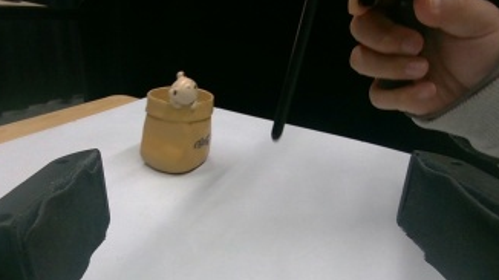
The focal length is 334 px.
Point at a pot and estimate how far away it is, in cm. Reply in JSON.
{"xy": [176, 129], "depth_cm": 34.4}
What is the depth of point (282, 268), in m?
0.26
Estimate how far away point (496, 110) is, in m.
0.24
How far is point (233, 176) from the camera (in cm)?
37.9
